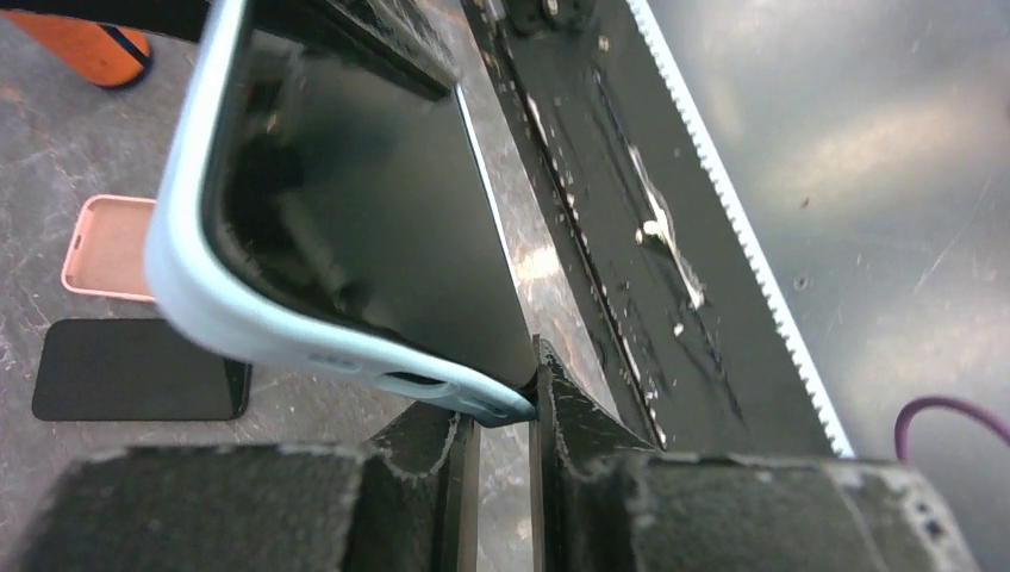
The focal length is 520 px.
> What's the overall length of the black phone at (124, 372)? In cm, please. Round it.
~15 centimeters
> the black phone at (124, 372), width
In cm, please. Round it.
~7 centimeters
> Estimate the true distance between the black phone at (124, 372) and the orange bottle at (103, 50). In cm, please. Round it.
~24 centimeters
